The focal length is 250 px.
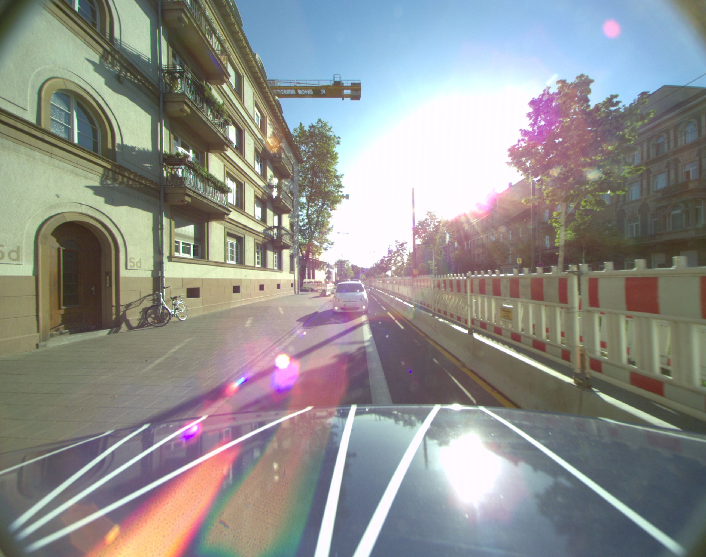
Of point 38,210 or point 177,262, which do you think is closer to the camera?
point 38,210

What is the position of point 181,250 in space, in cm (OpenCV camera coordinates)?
(-700, -124, 1002)

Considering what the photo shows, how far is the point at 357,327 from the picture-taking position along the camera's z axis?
9.05m

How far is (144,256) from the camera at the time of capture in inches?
309

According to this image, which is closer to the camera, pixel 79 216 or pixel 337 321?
pixel 79 216

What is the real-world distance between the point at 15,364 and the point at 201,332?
3.46m

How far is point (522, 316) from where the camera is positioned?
115 inches

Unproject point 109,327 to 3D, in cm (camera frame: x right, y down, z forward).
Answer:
(-669, 126, 676)

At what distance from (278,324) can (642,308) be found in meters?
8.93

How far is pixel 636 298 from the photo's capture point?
13493mm

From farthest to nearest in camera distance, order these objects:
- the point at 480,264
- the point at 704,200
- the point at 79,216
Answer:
1. the point at 480,264
2. the point at 704,200
3. the point at 79,216

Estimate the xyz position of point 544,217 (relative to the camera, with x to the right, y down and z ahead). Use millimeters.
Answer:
(29928, -9970, 38968)

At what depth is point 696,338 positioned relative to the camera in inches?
55.1

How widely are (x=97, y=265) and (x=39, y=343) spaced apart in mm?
2280

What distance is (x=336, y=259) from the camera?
56.6 metres

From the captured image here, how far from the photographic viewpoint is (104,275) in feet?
22.1

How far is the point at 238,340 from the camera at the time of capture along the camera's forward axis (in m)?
6.85

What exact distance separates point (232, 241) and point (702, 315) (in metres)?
15.2

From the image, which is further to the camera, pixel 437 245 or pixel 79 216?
pixel 437 245

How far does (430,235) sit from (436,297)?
11.2 meters

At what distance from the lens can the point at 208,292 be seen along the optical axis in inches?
438

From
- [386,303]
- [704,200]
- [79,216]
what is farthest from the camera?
[704,200]

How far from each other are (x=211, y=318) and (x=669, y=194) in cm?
3746
